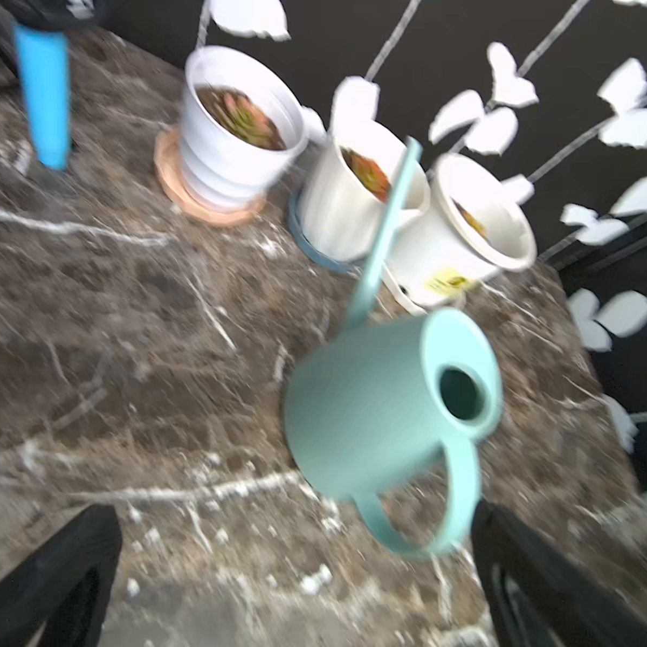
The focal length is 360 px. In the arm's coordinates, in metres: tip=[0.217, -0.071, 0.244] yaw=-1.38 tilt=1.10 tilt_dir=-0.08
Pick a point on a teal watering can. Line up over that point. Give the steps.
Teal watering can: pixel (395, 394)
Where the gripper would land: (153, 545)
Offset right in the image: about 0.124 m
Offset up in the image: about 0.082 m
Image right, in the arm's axes = (cos(yaw), sin(yaw)) = (cos(-1.38), sin(-1.38)) = (0.190, -0.982)
Image up, in the arm's axes = (-sin(yaw), cos(yaw)) = (0.982, 0.190)
Move = offset right * image right + offset up * image up = 0.124 * (0.190, -0.982) + 0.082 * (0.982, 0.190) = (0.104, -0.106) m
Target = tip + move = (0.217, -0.071) + (0.104, -0.106) = (0.321, -0.177) m
Length of the move = sqrt(0.104^2 + (-0.106)^2) = 0.148 m
Lined up to begin with (within 0.02 m)? 0.148 >= 0.02, so no
